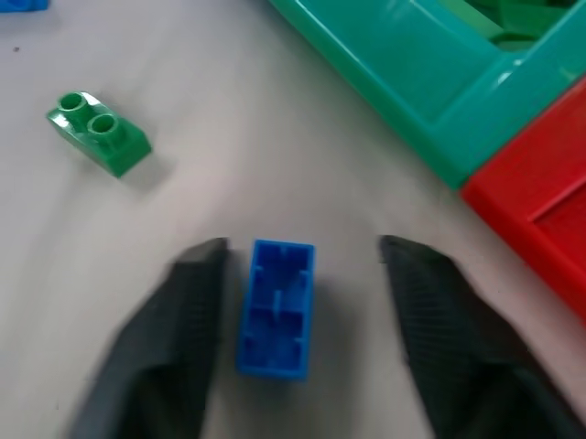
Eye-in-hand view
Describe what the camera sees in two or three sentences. A blue toy brick lies on a pale surface between two dark, blurry gripper fingers. A green brick lies further up on the left, and part of another blue piece shows at the top left edge. A green bin with green pieces inside and a red bin are at the right.
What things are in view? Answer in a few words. Blue and green bricks, green and red bins, gripper fingers
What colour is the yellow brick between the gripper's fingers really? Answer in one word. Blue
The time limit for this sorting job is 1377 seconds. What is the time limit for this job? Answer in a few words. 1377 seconds
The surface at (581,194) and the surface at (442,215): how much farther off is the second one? Around 3.1 cm.
